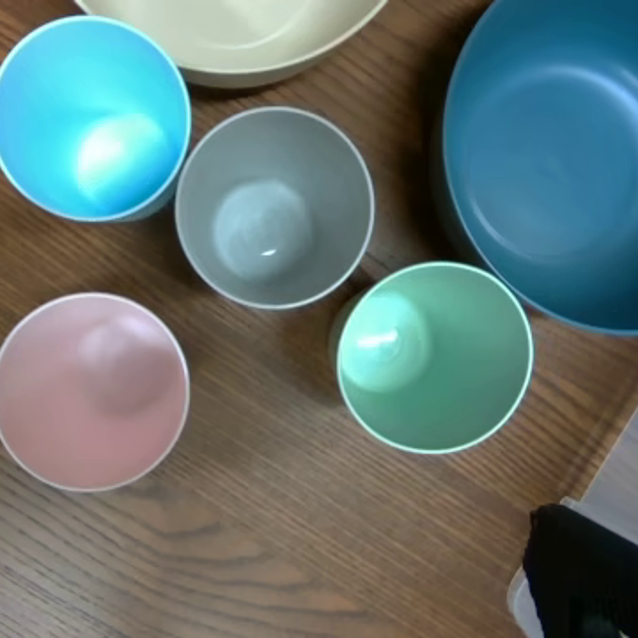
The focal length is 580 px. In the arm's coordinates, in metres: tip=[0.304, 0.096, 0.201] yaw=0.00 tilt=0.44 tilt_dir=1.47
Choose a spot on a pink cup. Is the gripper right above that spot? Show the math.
Pink cup: at (89, 390)
Where the gripper would land: (229, 376)
Gap right in the picture: about -0.071 m
Gap up in the picture: about -0.007 m
Picture right, in the arm's axes = (cos(yaw), sin(yaw)) = (cos(0.00), sin(0.00)) = (1.000, 0.000)
Picture up, in the arm's axes = (-sin(yaw), cos(yaw)) = (0.000, 1.000)
Move = gap right * picture right + gap up * picture up = -0.071 * (1.000, 0.000) + (-0.007) * (0.000, 1.000) = (-0.071, -0.007) m
Target = tip + move = (0.304, 0.096) + (-0.071, -0.007) = (0.233, 0.089) m
Length of the move = sqrt((-0.071)^2 + (-0.007)^2) = 0.071 m
Lined up (within 0.02 m)? 0.071 >= 0.02, so no
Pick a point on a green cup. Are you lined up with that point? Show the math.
Green cup: at (431, 335)
Where the gripper would land: (229, 376)
Gap right in the picture: about 0.106 m
Gap up in the picture: about 0.023 m
Picture right, in the arm's axes = (cos(yaw), sin(yaw)) = (cos(0.00), sin(0.00)) = (1.000, 0.000)
Picture up, in the arm's axes = (-sin(yaw), cos(yaw)) = (0.000, 1.000)
Move = gap right * picture right + gap up * picture up = 0.106 * (1.000, 0.000) + 0.023 * (0.000, 1.000) = (0.106, 0.023) m
Target = tip + move = (0.304, 0.096) + (0.106, 0.023) = (0.410, 0.119) m
Length of the move = sqrt(0.106^2 + 0.023^2) = 0.108 m
Lined up (within 0.02 m)? 0.108 >= 0.02, so no
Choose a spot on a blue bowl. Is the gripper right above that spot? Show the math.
Blue bowl: at (628, 133)
Where the gripper would land: (229, 376)
Gap right in the picture: about 0.213 m
Gap up in the picture: about 0.132 m
Picture right, in the arm's axes = (cos(yaw), sin(yaw)) = (cos(0.00), sin(0.00)) = (1.000, 0.000)
Picture up, in the arm's axes = (-sin(yaw), cos(yaw)) = (0.000, 1.000)
Move = gap right * picture right + gap up * picture up = 0.213 * (1.000, 0.000) + 0.132 * (0.000, 1.000) = (0.213, 0.132) m
Target = tip + move = (0.304, 0.096) + (0.213, 0.132) = (0.517, 0.228) m
Length of the move = sqrt(0.213^2 + 0.132^2) = 0.251 m
Lined up (within 0.02 m)? 0.251 >= 0.02, so no
